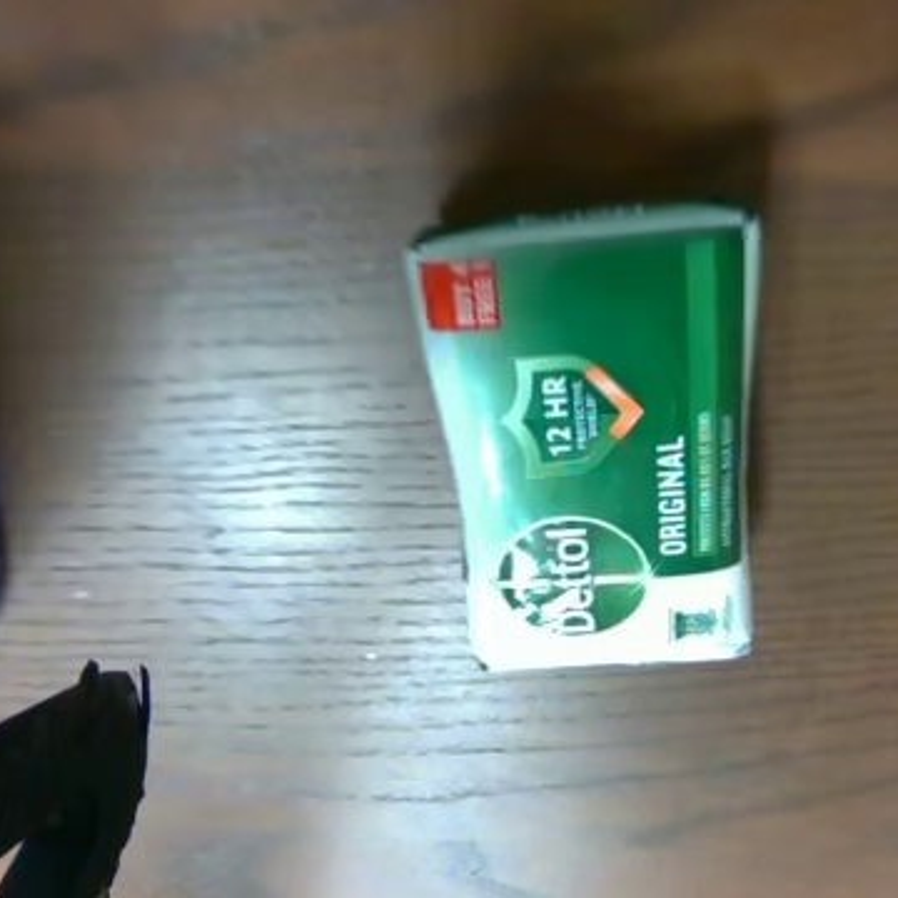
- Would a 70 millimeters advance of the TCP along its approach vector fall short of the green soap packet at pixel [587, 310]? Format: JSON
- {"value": false}
